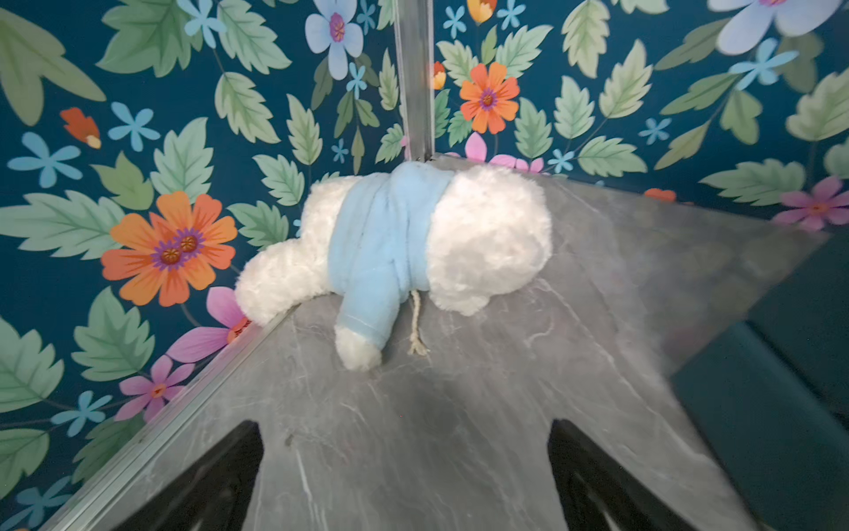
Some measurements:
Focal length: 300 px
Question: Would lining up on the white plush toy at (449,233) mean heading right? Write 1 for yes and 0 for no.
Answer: 1

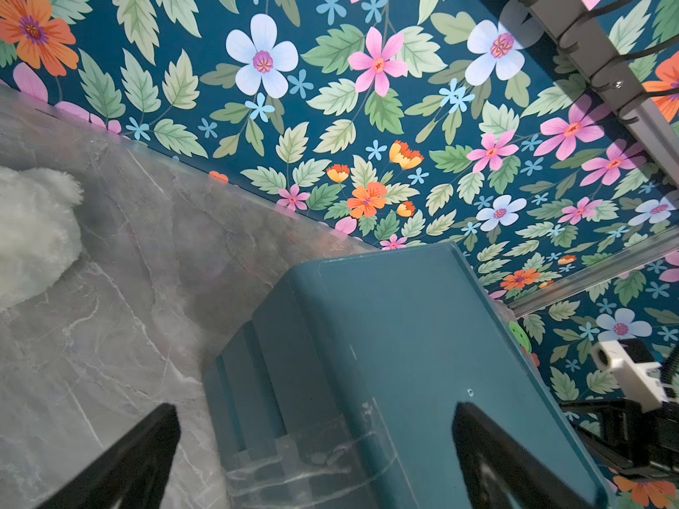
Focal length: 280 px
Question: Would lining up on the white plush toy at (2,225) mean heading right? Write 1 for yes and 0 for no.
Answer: 0

